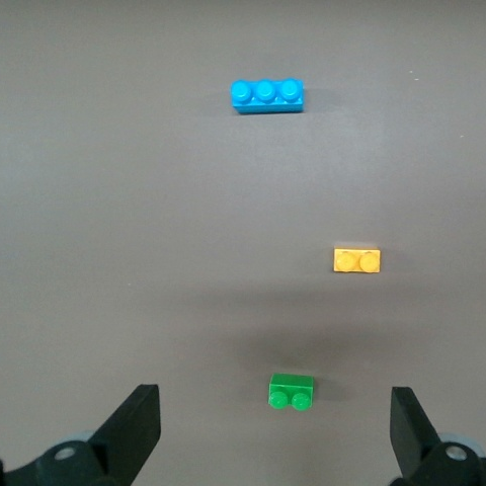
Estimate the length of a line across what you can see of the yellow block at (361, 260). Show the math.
Actual size ≈ 6.1 cm
Opposite edges: (334, 260), (380, 260)
Size in the image = 380 − 334 = 46 px
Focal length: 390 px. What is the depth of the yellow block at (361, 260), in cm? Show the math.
Depth = focal length × actual size / size in the image = 390 × 6.1 / 46 = 51.7 cm
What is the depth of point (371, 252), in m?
0.537
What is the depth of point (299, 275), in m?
0.582
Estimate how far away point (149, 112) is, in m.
0.559
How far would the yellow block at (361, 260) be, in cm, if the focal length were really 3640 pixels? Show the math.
Depth = focal length × actual size / size in the image = 3640 × 6.1 / 46 = 482.7 cm
